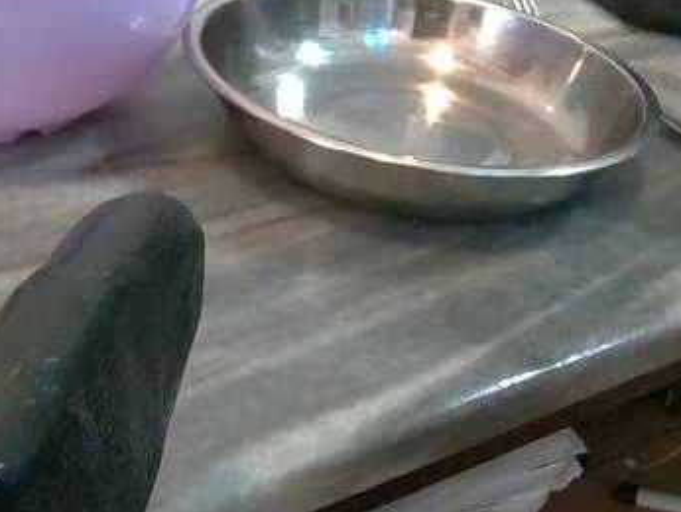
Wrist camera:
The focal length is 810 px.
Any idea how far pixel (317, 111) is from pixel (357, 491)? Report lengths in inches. 5.8 inches.
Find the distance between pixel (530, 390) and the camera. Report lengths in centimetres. 20.4 centimetres.
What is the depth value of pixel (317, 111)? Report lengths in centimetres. 28.8 centimetres.
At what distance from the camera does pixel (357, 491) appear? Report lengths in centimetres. 18.6 centimetres.
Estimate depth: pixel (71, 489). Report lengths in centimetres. 6.7 centimetres.
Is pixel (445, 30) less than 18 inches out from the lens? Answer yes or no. Yes.
